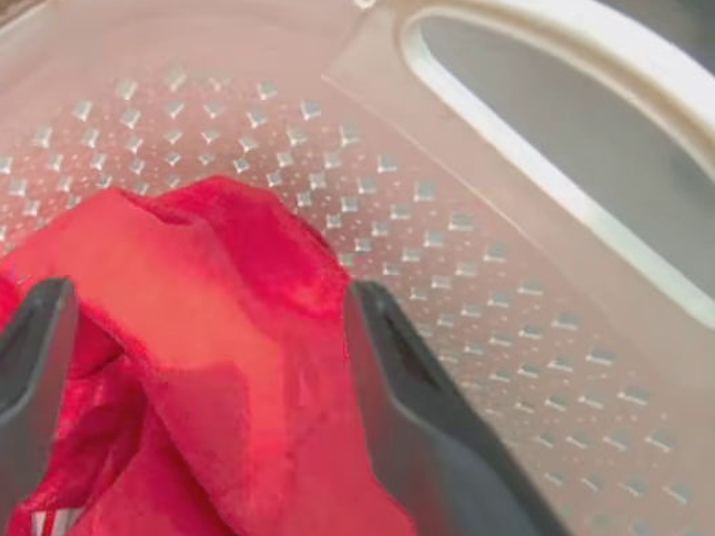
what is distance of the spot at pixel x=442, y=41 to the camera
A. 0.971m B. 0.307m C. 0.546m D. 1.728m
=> B
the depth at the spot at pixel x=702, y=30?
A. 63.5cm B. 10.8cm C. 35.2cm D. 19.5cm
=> C
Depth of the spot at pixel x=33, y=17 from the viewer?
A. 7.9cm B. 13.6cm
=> B
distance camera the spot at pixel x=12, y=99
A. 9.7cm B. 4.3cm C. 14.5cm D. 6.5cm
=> C
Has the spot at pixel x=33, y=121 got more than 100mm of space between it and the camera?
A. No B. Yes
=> B
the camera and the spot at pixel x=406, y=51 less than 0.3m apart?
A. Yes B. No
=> A
